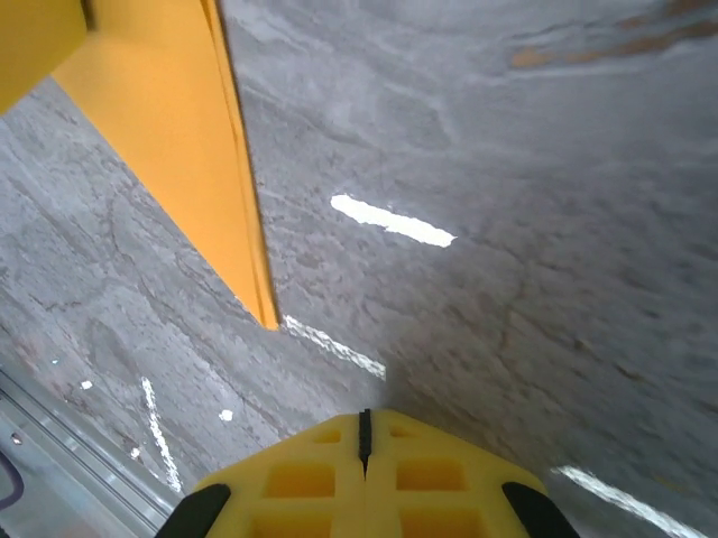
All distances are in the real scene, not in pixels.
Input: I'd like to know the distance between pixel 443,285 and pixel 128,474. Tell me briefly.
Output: Approximately 8.8 inches.
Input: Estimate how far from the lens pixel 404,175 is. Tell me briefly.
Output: It's roughly 2.8 inches from the lens.
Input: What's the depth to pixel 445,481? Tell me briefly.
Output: Maybe 2.8 inches.
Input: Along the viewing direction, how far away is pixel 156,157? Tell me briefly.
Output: Estimated at 4.0 inches.
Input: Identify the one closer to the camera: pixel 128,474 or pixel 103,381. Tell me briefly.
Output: Going with pixel 103,381.
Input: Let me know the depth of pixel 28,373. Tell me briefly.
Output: 9.7 inches, roughly.
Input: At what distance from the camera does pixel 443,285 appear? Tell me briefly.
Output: The depth is 3.0 inches.
